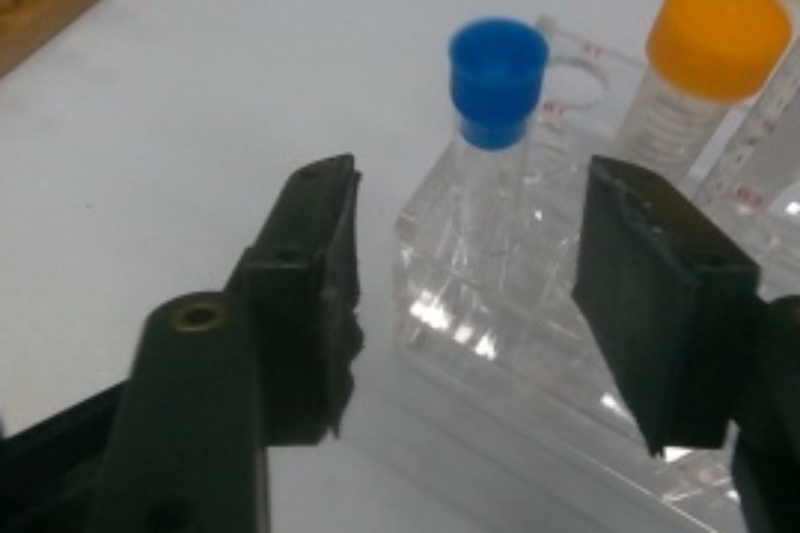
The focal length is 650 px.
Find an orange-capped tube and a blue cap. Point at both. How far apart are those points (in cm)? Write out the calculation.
Orange-capped tube: at (721, 34), depth ~ 10.4 cm
Blue cap: at (498, 46), depth ~ 10.7 cm
Difference in the image plane ~ 3.6 cm
Depth difference = 10.7 - 10.4 = 0.3 cm
Distance = sqrt(difference in the image plane**2 + depth difference**2) = sqrt(3.6**2 + 0.3**2) = 3.6 cm
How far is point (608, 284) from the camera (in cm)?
9.2
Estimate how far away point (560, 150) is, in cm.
15.4
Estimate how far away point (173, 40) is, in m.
0.270
